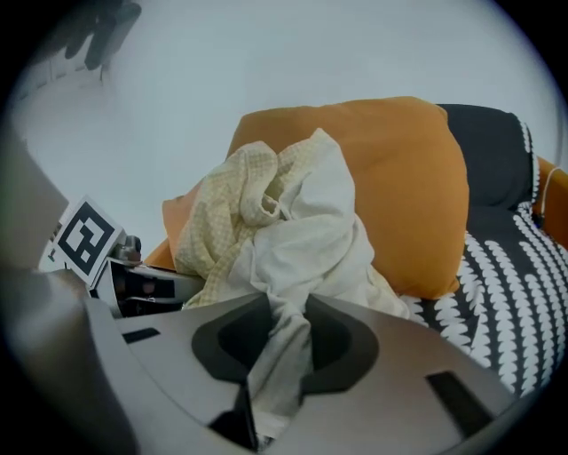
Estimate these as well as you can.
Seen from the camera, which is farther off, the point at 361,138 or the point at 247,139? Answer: The point at 247,139
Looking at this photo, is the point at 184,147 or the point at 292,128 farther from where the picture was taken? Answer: The point at 184,147
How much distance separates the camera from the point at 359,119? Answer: About 174 mm
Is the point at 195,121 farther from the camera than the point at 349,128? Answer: Yes
